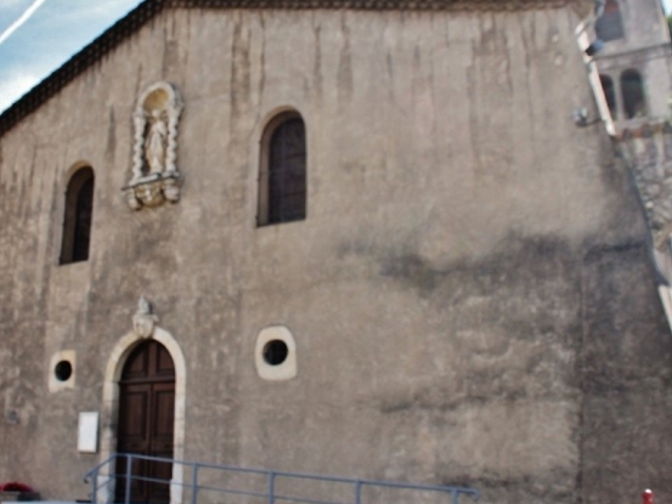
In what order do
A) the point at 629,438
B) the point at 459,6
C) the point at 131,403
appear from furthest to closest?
the point at 131,403 > the point at 459,6 > the point at 629,438

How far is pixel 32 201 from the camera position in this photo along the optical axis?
1676 cm

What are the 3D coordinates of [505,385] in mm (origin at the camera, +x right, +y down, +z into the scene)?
(2051, 1628, 10260)

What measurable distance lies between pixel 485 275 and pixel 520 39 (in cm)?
323

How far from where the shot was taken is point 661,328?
9.33 meters

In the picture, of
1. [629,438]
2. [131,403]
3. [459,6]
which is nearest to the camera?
[629,438]

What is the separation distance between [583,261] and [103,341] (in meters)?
8.43

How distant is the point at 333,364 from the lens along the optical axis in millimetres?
11671

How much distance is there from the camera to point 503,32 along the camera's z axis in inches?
447

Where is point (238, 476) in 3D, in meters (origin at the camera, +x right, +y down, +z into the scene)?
(-1.44, 3.32, 12.30)

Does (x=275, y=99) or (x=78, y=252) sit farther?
(x=78, y=252)

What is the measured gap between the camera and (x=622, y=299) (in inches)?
382

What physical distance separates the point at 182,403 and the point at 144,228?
329 cm

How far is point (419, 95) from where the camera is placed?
467 inches

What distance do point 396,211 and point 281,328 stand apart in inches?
96.7

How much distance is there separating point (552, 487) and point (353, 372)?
303cm

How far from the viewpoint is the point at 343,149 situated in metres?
12.4

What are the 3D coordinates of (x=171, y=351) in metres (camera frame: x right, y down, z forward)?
(-2.69, 1.63, 13.49)

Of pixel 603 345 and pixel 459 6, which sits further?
pixel 459 6

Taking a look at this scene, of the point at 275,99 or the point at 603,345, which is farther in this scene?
the point at 275,99

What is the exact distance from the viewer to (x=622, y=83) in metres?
32.7

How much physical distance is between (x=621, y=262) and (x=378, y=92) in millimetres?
4375

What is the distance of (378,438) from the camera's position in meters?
11.0
